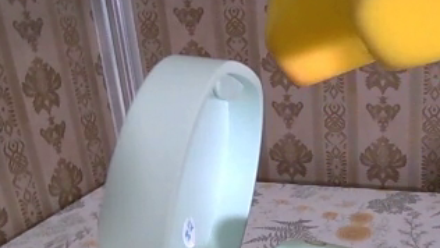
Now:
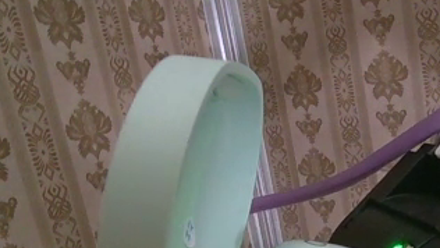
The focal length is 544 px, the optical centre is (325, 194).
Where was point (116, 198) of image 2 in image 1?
moved
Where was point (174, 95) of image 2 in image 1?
moved
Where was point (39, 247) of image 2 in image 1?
out of view
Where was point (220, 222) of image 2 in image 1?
moved
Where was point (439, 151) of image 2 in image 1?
moved
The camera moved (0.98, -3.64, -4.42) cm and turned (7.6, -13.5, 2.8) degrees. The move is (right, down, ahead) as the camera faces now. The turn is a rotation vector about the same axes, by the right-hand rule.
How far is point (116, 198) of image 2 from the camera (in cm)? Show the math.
In image 1: it moved, so can't triangulate
Depth by eye ≈ 7.3 cm
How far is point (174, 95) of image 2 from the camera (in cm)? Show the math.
In image 1: it moved, so can't triangulate
Depth by eye ≈ 7.8 cm
